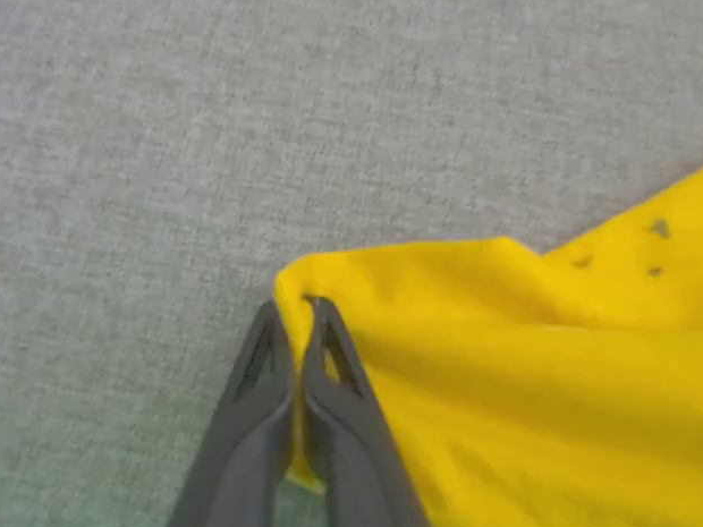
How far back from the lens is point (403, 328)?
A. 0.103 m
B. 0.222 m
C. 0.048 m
A. 0.103 m
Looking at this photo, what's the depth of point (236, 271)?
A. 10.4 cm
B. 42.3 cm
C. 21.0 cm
A. 10.4 cm
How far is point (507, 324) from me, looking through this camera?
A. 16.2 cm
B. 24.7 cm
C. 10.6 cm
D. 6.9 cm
C. 10.6 cm
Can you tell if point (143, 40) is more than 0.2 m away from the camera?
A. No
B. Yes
A. No
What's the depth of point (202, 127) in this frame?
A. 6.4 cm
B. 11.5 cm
B. 11.5 cm
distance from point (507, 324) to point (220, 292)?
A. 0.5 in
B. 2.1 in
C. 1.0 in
B. 2.1 in
